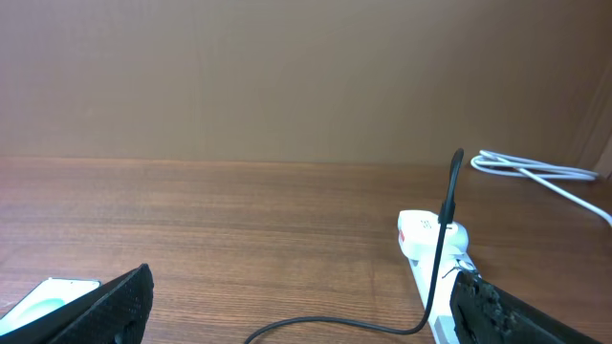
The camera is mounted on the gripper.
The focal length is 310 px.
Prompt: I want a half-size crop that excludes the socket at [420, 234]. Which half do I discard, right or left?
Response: right

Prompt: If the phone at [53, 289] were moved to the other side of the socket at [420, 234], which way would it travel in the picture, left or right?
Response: right

